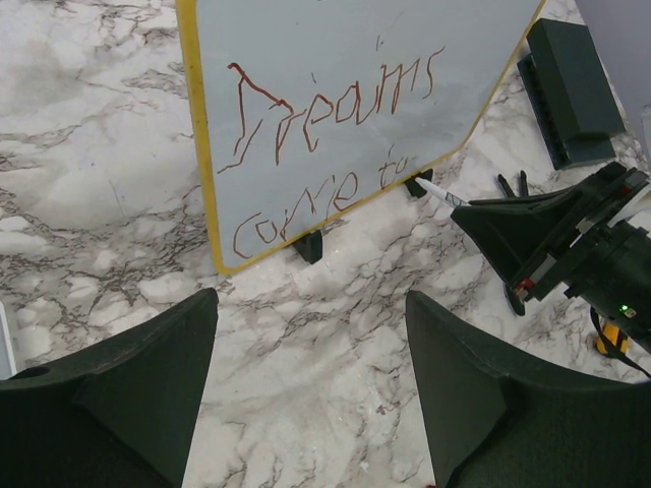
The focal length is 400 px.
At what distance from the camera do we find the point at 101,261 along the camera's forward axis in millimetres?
284

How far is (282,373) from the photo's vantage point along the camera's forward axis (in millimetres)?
317

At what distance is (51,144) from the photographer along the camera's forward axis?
28.8 centimetres

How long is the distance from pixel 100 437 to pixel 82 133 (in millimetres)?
294

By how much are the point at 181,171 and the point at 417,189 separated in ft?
0.729

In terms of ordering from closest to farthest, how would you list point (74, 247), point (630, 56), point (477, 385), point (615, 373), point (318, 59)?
point (477, 385) < point (318, 59) < point (74, 247) < point (615, 373) < point (630, 56)

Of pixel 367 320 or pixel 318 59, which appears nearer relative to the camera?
pixel 318 59

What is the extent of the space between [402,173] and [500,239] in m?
0.109

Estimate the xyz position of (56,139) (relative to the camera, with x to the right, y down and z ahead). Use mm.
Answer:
(-201, -80, 290)

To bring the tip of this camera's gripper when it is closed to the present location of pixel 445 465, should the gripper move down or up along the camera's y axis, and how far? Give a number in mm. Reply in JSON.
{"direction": "down", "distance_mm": 36}

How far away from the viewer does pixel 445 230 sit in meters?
0.419

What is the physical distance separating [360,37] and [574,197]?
0.167 meters

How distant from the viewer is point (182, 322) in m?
0.113

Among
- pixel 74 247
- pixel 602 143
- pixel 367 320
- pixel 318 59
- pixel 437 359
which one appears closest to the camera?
pixel 437 359

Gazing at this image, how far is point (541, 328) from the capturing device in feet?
1.455

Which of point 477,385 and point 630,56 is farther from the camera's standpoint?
point 630,56

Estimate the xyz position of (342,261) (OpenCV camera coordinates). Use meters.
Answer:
(0.012, 0.012, 0.363)

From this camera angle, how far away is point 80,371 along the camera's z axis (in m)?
0.075

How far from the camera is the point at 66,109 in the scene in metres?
0.298

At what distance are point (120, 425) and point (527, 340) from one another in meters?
0.441

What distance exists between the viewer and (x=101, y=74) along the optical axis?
313 millimetres

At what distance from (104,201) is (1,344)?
0.113 meters

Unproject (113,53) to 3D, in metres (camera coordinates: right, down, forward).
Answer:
(-0.176, -0.159, 0.321)

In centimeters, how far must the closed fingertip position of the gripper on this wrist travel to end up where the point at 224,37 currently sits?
11.2

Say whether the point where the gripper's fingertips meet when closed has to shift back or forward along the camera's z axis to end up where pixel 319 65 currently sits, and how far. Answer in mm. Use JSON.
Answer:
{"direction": "forward", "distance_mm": 55}

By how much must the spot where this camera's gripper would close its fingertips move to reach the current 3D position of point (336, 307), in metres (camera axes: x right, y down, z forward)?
(0.013, 0.032, 0.201)

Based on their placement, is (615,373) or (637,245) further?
(615,373)
